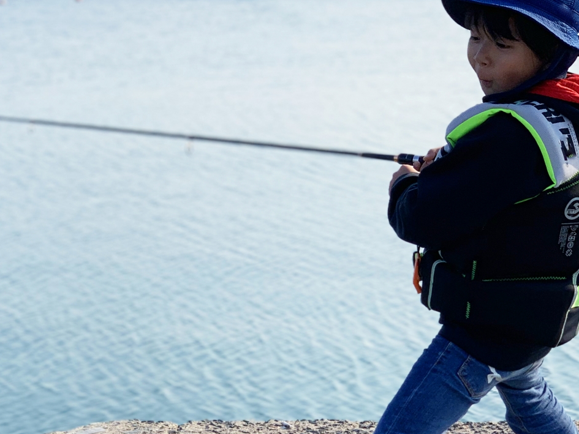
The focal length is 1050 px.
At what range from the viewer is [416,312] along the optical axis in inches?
265

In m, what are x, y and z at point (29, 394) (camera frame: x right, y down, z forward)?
(-1.41, 0.96, 5.56)

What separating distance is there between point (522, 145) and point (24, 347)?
15.2 feet

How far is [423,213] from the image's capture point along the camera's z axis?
7.31ft

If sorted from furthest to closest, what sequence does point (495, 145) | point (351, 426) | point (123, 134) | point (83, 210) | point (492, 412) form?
point (123, 134), point (83, 210), point (492, 412), point (351, 426), point (495, 145)

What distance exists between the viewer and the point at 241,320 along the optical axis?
658cm

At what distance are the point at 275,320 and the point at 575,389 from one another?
187cm

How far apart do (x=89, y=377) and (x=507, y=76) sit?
4.03 meters

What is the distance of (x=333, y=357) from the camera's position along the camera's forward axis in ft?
19.7

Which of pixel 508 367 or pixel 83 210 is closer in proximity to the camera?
pixel 508 367

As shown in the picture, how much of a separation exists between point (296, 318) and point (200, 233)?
2.22m

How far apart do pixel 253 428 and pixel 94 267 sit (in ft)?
14.1

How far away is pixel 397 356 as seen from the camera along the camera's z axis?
19.8 ft

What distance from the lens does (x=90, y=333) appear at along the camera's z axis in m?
6.49

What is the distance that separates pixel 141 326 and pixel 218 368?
901 mm

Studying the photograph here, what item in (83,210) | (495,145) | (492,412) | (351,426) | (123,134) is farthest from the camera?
(123,134)

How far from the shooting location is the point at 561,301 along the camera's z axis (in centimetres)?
226

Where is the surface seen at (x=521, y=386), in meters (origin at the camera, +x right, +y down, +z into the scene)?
(0.53, 0.39, 2.48)

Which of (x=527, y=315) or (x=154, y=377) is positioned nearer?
(x=527, y=315)

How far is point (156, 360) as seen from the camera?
6.03 m

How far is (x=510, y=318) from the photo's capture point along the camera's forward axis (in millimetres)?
2241

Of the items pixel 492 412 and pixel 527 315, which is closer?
pixel 527 315

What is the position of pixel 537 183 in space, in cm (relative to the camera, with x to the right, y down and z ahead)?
(49, -7, 217)
